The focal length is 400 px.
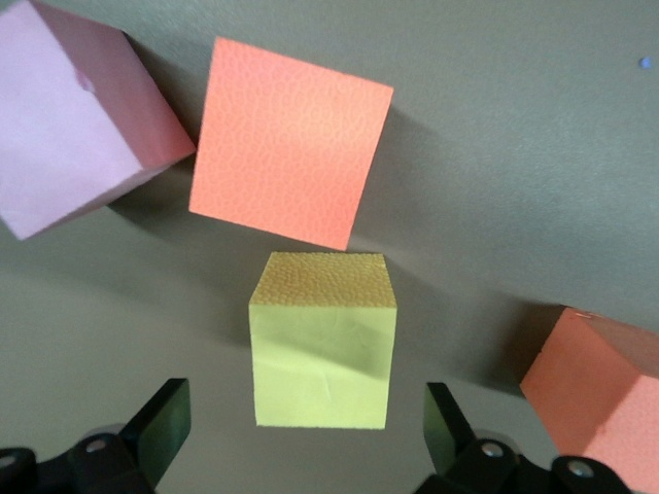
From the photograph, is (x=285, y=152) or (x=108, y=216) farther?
(x=108, y=216)

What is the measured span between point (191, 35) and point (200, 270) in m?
0.116

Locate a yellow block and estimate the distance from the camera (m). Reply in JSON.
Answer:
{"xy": [323, 355], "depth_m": 0.167}

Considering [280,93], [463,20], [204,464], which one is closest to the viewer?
[280,93]

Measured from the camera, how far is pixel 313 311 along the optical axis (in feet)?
0.526

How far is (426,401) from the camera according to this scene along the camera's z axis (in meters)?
0.147

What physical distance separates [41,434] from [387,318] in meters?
0.256

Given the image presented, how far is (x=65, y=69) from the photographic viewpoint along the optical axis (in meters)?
0.132

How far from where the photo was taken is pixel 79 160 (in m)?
0.141

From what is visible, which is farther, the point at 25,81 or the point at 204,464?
the point at 204,464

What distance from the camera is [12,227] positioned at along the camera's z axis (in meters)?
0.151

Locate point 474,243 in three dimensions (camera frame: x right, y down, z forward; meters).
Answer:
(0.075, -0.004, 0.212)

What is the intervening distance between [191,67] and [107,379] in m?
0.191

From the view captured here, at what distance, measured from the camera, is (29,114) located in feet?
0.447

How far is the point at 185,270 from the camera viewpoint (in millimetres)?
220

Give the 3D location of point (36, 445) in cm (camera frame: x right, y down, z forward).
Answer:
(-19.9, 13.0, 26.6)

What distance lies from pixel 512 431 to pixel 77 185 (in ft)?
0.905

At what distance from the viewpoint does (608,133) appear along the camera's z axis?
19.2cm
